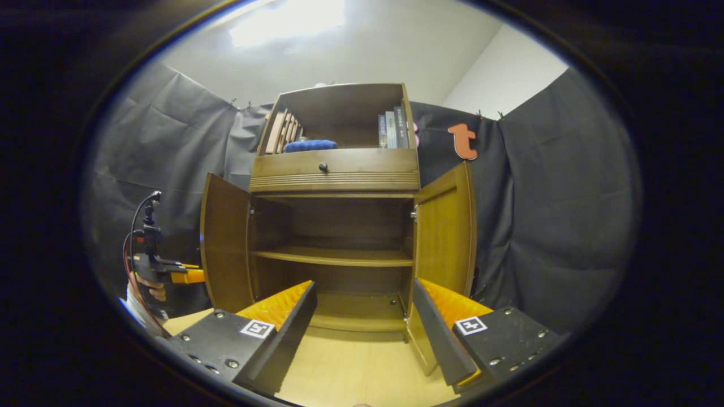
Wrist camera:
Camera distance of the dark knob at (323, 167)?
50.8 centimetres
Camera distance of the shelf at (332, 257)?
57.0 centimetres
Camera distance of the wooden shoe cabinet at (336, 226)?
83.1 centimetres
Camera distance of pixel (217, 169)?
69.4 centimetres
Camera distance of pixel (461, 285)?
21.6 centimetres
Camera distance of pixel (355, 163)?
52.5 centimetres
